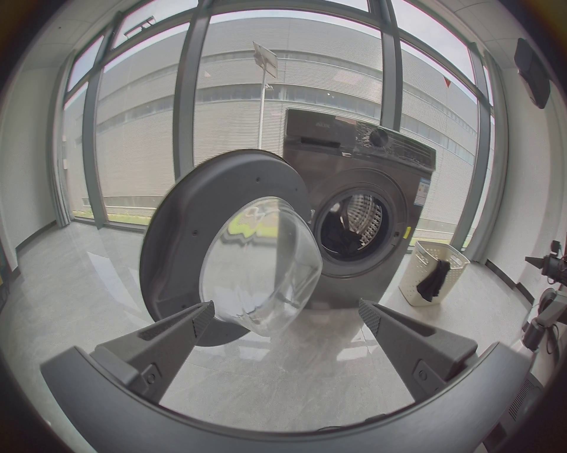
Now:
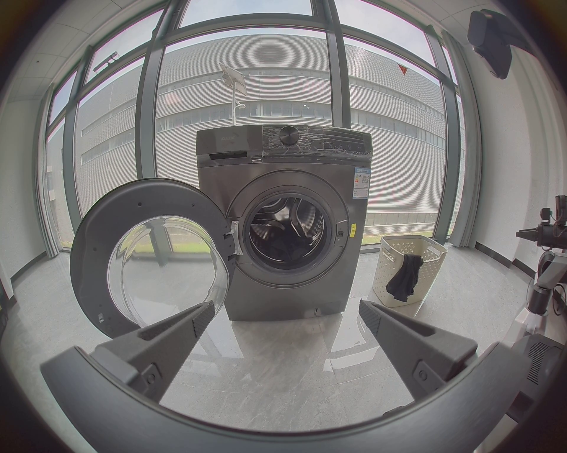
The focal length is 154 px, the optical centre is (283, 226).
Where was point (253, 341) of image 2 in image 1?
[297, 328]
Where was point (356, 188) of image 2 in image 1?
[418, 196]
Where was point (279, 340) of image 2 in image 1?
[322, 328]
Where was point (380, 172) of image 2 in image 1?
hidden
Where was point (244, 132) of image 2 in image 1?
[337, 123]
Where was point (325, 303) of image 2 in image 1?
[365, 296]
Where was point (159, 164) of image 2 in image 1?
[192, 139]
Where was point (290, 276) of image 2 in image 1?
[346, 268]
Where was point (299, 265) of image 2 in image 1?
[355, 258]
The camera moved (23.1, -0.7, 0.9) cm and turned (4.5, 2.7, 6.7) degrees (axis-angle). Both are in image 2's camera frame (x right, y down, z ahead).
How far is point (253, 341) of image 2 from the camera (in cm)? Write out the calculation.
Match in image 1: (297, 328)
Lens distortion: too large to triangulate
Depth ≈ 58.9 cm
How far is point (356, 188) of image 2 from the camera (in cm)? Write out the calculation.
Match in image 1: (418, 196)
Lens distortion: too large to triangulate
Depth ≈ 50.0 cm
